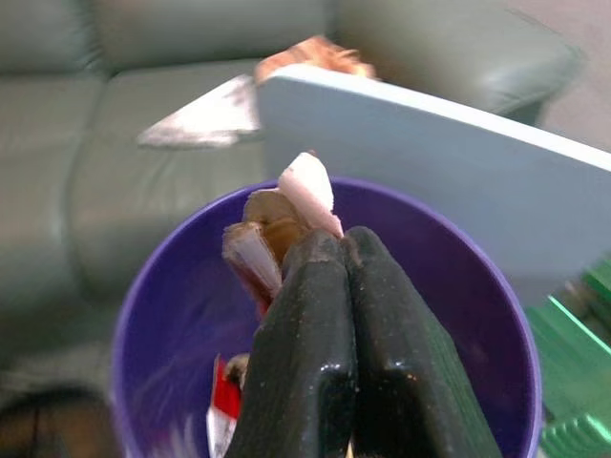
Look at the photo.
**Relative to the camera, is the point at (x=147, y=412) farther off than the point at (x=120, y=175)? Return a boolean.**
False

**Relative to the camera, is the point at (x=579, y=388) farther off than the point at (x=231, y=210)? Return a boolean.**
True

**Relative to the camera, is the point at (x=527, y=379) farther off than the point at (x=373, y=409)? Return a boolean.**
True

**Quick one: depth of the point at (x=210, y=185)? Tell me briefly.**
55.3cm.

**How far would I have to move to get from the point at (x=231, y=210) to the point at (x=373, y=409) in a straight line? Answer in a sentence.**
I get 27.5cm.

